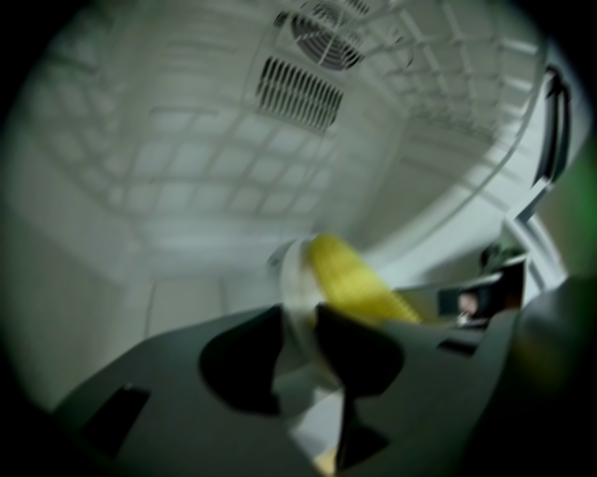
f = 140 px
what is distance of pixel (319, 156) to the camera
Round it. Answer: Roughly 16 cm
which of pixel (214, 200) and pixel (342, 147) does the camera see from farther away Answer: Pixel (342, 147)
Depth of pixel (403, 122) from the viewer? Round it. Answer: Roughly 16 cm
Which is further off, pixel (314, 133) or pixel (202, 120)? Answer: Pixel (314, 133)
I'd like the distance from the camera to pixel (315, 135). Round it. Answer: Roughly 14 cm
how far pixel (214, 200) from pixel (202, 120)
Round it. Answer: Roughly 8 cm
